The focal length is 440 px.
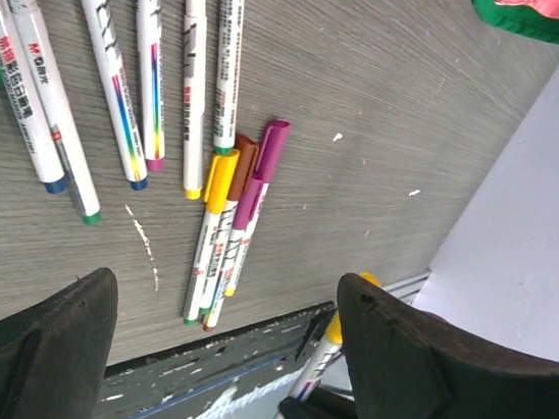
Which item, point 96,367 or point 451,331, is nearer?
point 451,331

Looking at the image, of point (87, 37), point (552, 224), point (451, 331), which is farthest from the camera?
point (552, 224)

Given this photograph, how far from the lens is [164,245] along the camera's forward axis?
10.48 inches

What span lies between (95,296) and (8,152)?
0.090 meters

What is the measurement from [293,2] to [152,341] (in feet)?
0.789

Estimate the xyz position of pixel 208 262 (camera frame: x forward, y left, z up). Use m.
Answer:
(0.297, 0.049, -0.036)

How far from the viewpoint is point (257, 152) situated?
283 mm

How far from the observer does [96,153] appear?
0.649ft

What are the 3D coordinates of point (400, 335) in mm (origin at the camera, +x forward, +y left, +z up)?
(91, -24, -25)

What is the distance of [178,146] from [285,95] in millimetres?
81

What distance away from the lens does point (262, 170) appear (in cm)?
28.7

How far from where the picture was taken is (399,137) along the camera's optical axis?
1.424 ft

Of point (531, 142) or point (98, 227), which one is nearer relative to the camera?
point (98, 227)

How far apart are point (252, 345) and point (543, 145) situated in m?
0.578

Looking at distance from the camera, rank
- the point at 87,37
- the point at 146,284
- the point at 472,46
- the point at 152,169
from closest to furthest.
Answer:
the point at 87,37
the point at 152,169
the point at 146,284
the point at 472,46

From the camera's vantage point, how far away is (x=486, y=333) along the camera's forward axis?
794 millimetres

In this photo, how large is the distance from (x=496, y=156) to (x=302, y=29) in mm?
586

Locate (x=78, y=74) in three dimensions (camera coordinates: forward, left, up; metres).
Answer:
(0.173, 0.082, 0.055)

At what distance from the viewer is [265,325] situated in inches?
17.40

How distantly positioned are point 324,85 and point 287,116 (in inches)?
1.44

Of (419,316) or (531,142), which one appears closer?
(419,316)

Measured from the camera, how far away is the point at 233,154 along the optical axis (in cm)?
25.5

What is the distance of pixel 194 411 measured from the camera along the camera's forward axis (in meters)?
0.417
